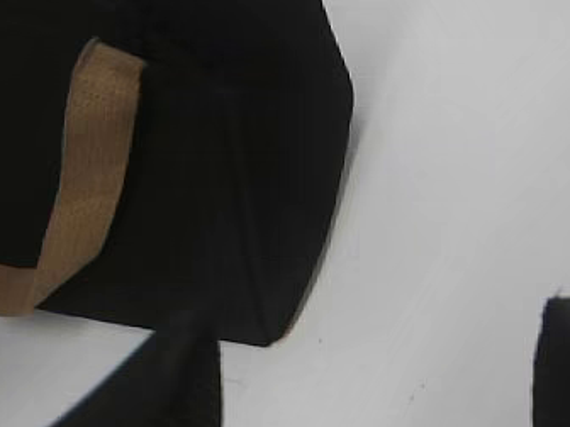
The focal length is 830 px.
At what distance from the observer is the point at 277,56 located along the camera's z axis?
14.12 inches

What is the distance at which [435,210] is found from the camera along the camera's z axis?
46.6 cm

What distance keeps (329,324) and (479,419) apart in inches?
3.63

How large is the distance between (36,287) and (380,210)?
0.183 meters

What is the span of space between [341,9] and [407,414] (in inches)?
10.04

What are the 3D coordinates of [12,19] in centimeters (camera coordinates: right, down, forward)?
(-10.1, -7.3, 32.8)

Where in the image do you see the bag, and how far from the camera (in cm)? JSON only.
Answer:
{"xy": [100, 112], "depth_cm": 32.3}

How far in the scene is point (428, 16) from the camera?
517 mm

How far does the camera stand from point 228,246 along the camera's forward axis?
14.68 inches

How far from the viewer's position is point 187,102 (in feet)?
1.038

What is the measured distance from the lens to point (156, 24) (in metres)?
0.324

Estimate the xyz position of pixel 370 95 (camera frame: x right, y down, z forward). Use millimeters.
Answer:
(51, -71, 499)

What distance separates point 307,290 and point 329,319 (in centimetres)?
2.1

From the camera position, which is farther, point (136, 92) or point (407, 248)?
point (407, 248)

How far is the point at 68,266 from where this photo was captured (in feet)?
1.289

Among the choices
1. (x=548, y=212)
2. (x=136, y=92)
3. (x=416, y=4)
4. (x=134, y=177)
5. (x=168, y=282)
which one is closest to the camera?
(x=136, y=92)

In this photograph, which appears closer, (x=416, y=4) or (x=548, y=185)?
(x=548, y=185)

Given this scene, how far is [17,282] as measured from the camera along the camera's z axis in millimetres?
421
